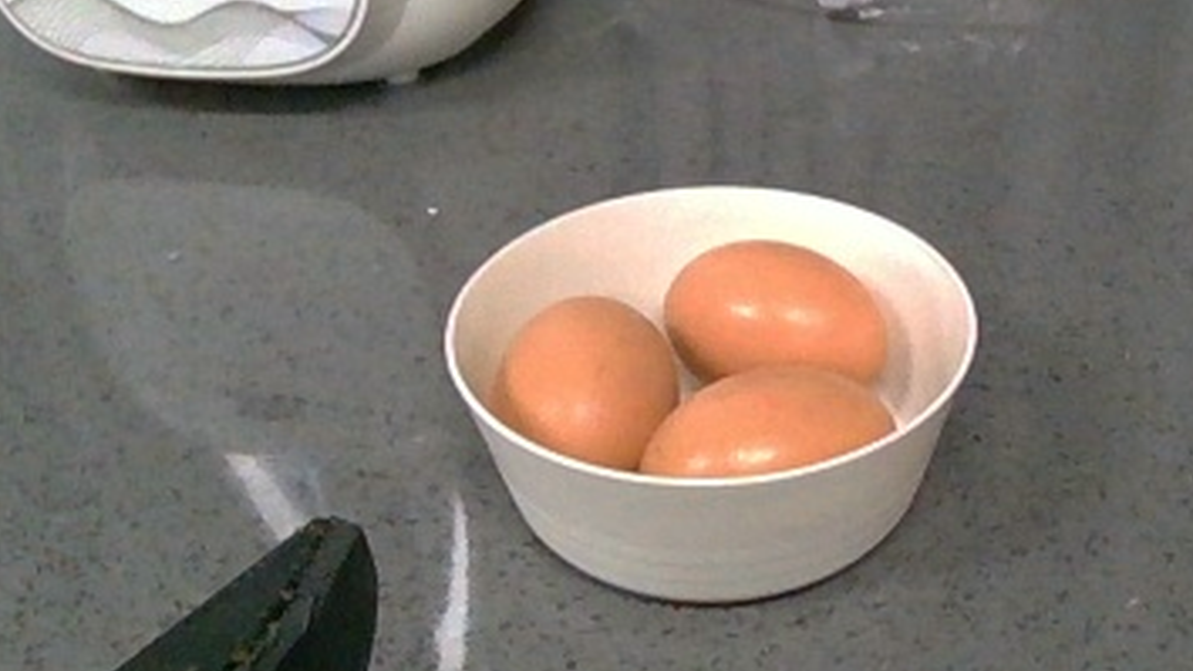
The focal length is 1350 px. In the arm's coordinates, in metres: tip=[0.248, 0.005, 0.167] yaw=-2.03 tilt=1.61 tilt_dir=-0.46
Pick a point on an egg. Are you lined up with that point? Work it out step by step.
Egg: at (783, 416)
Spot straight below the gripper: below the image
Gap right in the image ≈ -0.010 m
Gap up in the image ≈ 0.153 m
Image right, in the arm's axes = (cos(yaw), sin(yaw)) = (cos(-2.03), sin(-2.03)) = (-0.443, -0.896)
Image up, in the arm's axes = (-sin(yaw), cos(yaw)) = (0.896, -0.443)
Move = gap right × image right + gap up × image up = -0.010 × (-0.443, -0.896) + 0.153 × (0.896, -0.443) = (0.142, -0.059) m
Goal = tip + move = (0.248, 0.005) + (0.142, -0.059) = (0.390, -0.054) m
Length of the move = √(0.142² + (-0.059)²) = 0.154 m
Lined up (within 0.02 m)? 0.154 ≥ 0.02, so no
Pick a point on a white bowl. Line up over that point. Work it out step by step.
White bowl: at (759, 534)
Spot straight below the gripper: below the image
Gap right in the image ≈ -0.015 m
Gap up in the image ≈ 0.134 m
Image right, in the arm's axes = (cos(yaw), sin(yaw)) = (cos(-2.03), sin(-2.03)) = (-0.443, -0.896)
Image up, in the arm's axes = (-sin(yaw), cos(yaw)) = (0.896, -0.443)
Move = gap right × image right + gap up × image up = -0.015 × (-0.443, -0.896) + 0.134 × (0.896, -0.443) = (0.127, -0.046) m
Goal = tip + move = (0.248, 0.005) + (0.127, -0.046) = (0.375, -0.041) m
Length of the move = √(0.127² + (-0.046)²) = 0.135 m
Lined up before moving (within 0.02 m)? 0.135 ≥ 0.02, so no
